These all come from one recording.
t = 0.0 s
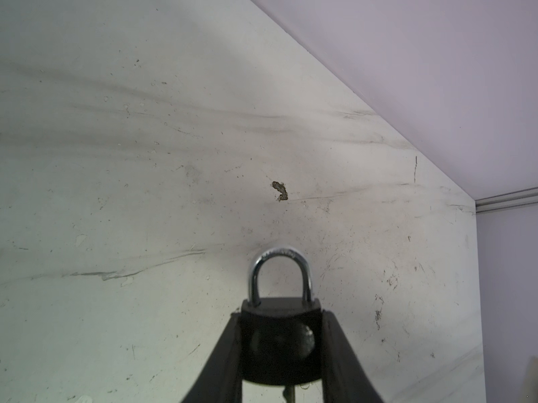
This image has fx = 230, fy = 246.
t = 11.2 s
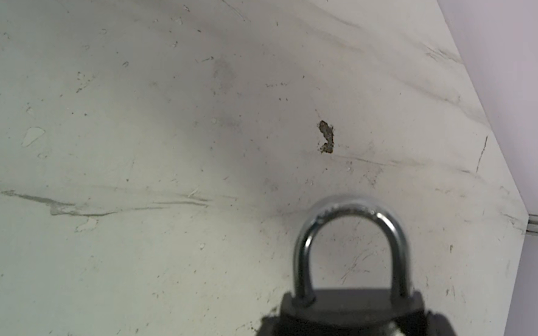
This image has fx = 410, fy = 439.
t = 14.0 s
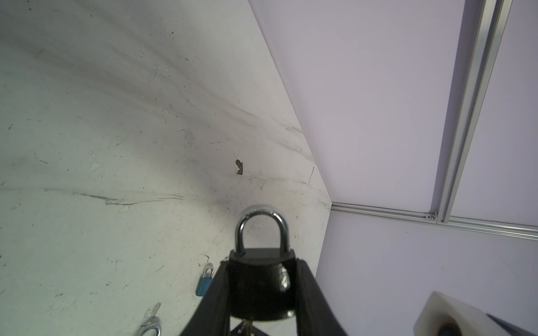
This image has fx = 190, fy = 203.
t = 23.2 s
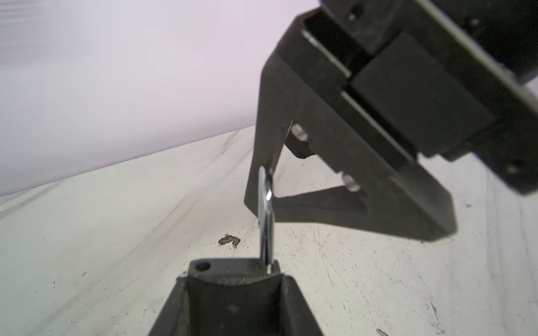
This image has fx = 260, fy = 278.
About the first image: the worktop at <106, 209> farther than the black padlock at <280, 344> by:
155mm.
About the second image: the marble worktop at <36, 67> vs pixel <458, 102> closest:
The marble worktop at <36, 67>.
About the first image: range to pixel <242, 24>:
369mm.
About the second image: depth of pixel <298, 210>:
376mm.
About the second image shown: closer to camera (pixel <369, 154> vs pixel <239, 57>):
Pixel <239, 57>.
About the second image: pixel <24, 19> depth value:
243mm.
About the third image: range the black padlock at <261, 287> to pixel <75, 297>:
239mm.
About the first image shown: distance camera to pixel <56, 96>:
242mm.
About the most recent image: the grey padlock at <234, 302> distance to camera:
88mm.
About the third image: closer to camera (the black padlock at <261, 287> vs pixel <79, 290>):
The black padlock at <261, 287>.
